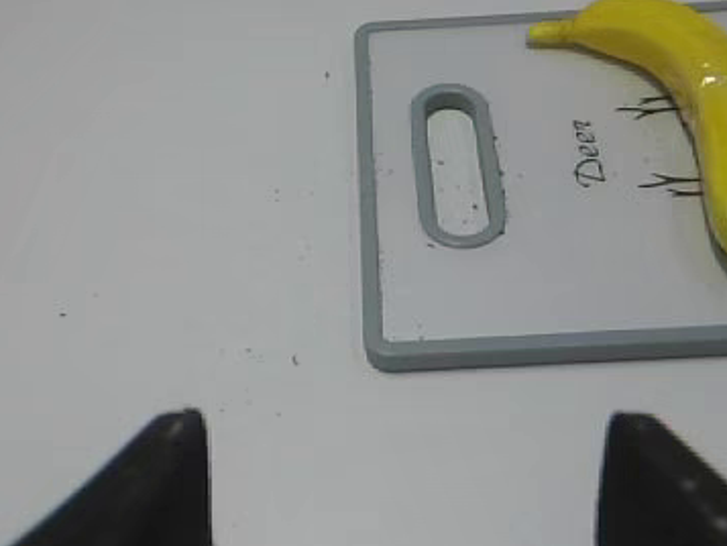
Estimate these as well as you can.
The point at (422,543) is 0.0 inches above the tabletop.
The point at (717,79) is 1.5 inches above the tabletop.
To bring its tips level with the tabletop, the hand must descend 9.3 inches.
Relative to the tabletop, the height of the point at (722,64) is 1.5 inches.
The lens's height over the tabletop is 13.6 inches.
